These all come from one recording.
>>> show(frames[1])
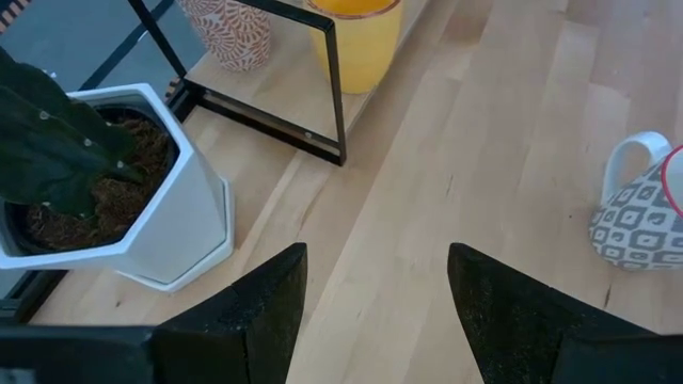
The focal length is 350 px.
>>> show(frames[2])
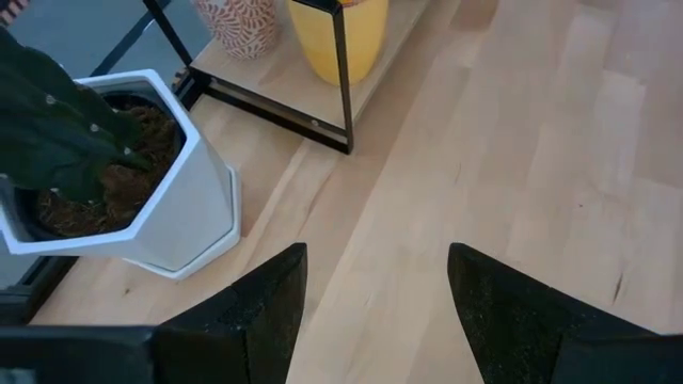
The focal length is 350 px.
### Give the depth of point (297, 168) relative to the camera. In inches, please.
approx. 14.7 inches

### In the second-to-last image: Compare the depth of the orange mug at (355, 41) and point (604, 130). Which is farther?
point (604, 130)

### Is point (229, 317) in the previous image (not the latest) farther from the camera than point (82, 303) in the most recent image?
no

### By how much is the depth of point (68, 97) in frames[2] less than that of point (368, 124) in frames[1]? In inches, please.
8.7 inches

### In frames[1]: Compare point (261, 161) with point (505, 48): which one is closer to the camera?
point (261, 161)

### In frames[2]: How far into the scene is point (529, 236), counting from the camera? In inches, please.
approx. 13.0 inches

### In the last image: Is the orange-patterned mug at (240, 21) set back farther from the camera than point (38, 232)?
yes

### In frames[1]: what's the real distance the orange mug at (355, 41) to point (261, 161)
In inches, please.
approx. 6.6 inches

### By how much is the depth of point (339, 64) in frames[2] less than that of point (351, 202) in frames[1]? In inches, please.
4.3 inches

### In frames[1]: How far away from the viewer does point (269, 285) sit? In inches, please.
approx. 2.9 inches

